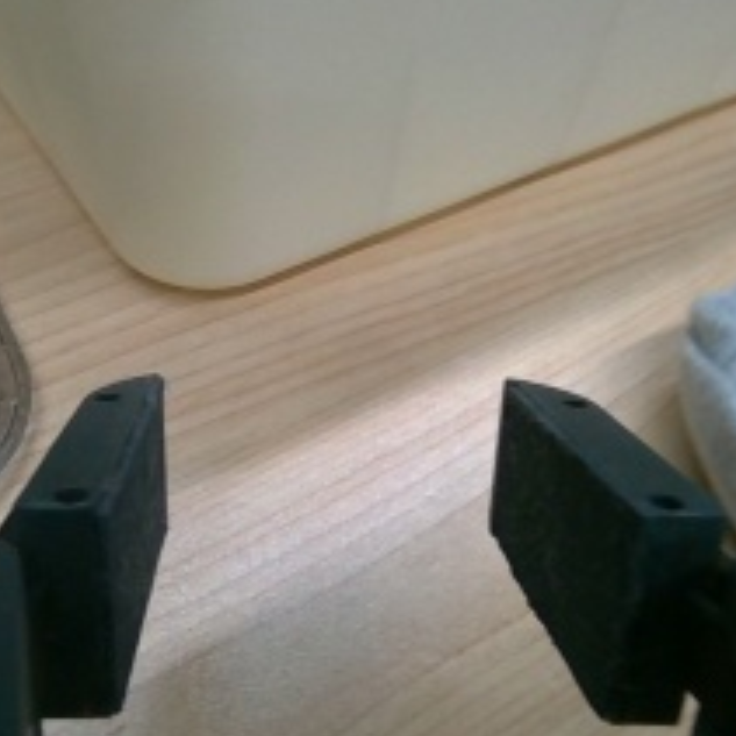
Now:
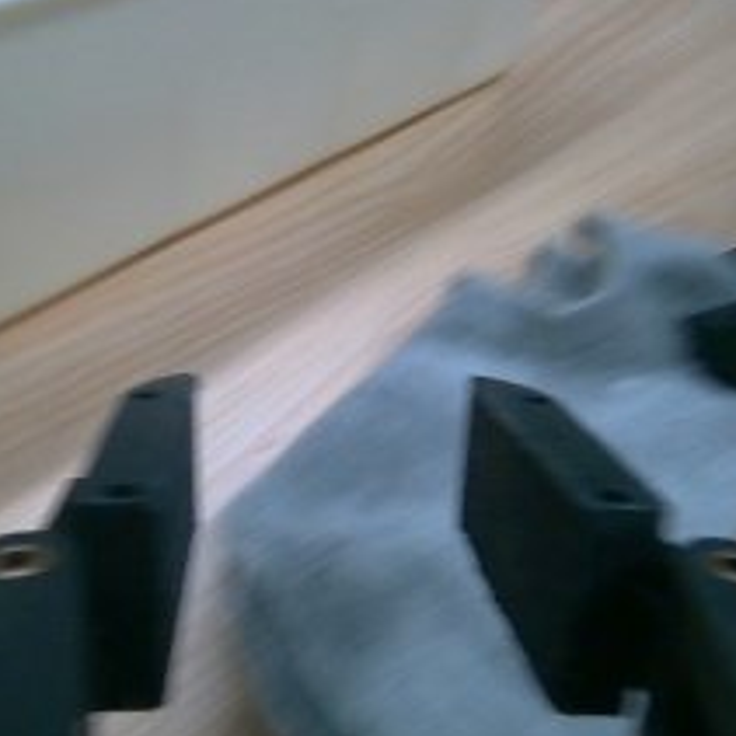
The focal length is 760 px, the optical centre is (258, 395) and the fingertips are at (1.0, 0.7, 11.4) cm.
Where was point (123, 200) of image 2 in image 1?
[526, 119]
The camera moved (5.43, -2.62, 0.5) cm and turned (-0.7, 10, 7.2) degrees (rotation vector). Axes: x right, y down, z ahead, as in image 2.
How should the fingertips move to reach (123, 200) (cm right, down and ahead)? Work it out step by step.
Match in image 1: (526, 119)
Lens distortion: small
With the camera's turn undone = (526, 119) rotated by (0.7, -10, -7.2) degrees = (350, 98)
Shift in x = 350 - 123 = 227 px
Pixels from centre = 350 - 258 = 92 px
Depth = (focal length * move right - pixels from centre * move ahead) / shift = (760 * 5.43 - 92 * 0.5) / 227 = (4126.8 - 46) / 227 = 4080.8 / 227 = 18.0 cm
Right of the camera = (x - centre x) * depth / focal length = (123 - 258) * 18.0 / 760 = -3.2 cm
Down from the camera = (y - centre y) * depth / focal length = (200 - 395) * 18.0 / 760 = -4.6 cm
Offset = (right, down, depth) - fingertips = (-3.2, -4.6, 18.0) - (1.0, 0.7, 11.4) = (-4.2, -5.3, 6.6) cm
Is that point where the fingertips would close? no
